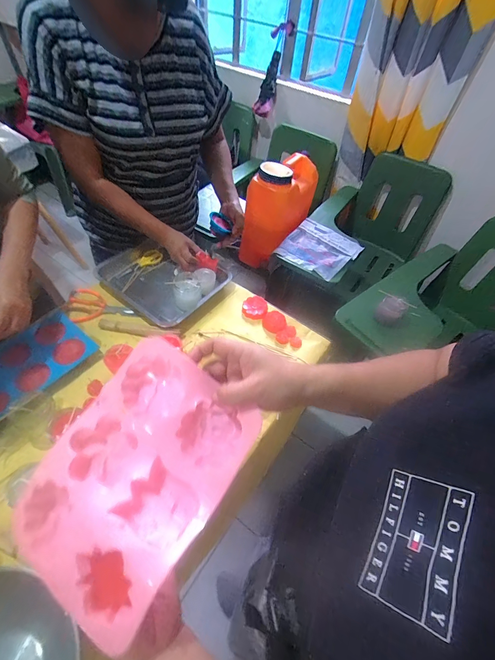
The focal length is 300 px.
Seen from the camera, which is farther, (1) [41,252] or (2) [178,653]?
(1) [41,252]

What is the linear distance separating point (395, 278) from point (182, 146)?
2.633 ft

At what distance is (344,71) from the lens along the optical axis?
115.1 cm

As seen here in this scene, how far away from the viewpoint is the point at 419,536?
19.2cm

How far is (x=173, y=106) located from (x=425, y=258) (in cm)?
92.7

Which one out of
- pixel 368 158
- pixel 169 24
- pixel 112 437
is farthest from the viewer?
pixel 368 158

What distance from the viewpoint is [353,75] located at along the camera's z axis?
111.0 cm

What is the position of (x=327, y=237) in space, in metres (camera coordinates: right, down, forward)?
(0.300, -0.347, 1.110)

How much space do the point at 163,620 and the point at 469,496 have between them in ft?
0.997

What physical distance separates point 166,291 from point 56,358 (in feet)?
0.996

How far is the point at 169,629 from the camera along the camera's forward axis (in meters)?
0.289

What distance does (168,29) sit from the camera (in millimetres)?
585

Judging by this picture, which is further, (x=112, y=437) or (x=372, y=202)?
(x=372, y=202)

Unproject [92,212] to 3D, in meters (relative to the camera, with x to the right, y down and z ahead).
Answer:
(-0.448, -0.338, 0.858)

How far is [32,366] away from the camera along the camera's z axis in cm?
62.9

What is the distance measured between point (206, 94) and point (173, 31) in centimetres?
13.4

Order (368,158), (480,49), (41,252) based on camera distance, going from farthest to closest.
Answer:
(41,252) → (368,158) → (480,49)

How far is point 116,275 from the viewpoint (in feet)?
2.638

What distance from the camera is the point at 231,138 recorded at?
146.4cm

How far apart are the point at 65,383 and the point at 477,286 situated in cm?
137.2

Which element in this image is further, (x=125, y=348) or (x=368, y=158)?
(x=368, y=158)

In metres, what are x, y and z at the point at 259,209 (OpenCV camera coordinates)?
(0.045, -0.453, 1.116)

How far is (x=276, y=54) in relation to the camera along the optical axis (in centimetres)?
121.0
